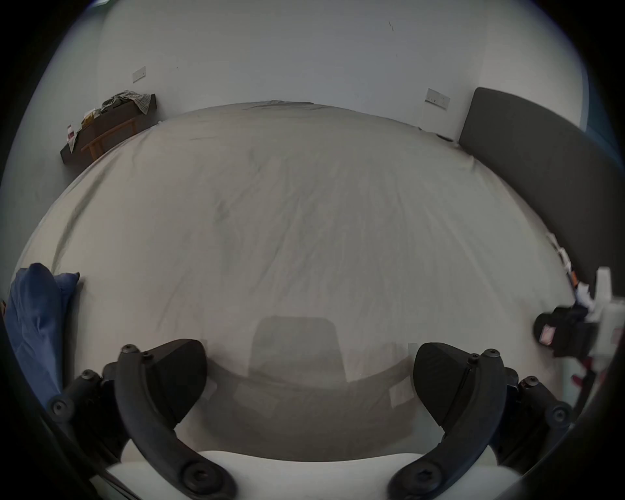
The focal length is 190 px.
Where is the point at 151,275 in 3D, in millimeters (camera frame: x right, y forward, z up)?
(-111, 95, -17)

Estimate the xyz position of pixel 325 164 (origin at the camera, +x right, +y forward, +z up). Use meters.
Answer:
(0.015, 0.213, 0.106)

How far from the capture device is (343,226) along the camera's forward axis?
5.48 inches

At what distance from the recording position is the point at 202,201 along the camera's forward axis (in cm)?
14.6

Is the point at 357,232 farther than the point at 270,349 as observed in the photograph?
Yes

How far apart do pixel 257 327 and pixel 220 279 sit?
0.04m

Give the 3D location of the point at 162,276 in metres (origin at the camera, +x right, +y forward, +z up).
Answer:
(-0.099, 0.096, -0.017)

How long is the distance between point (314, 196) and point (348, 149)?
0.16 metres

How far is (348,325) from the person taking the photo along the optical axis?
91 millimetres

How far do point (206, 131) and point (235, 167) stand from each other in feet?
0.95

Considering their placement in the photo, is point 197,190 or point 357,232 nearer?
point 357,232

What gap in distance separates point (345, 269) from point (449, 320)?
0.255ft

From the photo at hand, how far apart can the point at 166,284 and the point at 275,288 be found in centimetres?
7.3

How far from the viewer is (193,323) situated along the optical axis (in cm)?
8.2

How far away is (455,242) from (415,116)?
124.3 cm

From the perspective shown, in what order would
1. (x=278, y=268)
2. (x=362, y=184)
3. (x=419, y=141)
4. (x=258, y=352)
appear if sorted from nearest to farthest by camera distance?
(x=258, y=352) < (x=278, y=268) < (x=362, y=184) < (x=419, y=141)

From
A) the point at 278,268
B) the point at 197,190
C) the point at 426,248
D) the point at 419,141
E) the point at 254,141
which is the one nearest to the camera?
the point at 278,268

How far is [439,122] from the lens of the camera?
2.791 feet

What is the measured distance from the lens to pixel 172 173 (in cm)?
18.7

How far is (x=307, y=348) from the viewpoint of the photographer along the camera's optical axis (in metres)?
0.08

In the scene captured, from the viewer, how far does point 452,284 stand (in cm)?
11.0

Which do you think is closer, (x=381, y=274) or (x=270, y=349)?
(x=270, y=349)

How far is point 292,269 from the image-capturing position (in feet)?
0.36
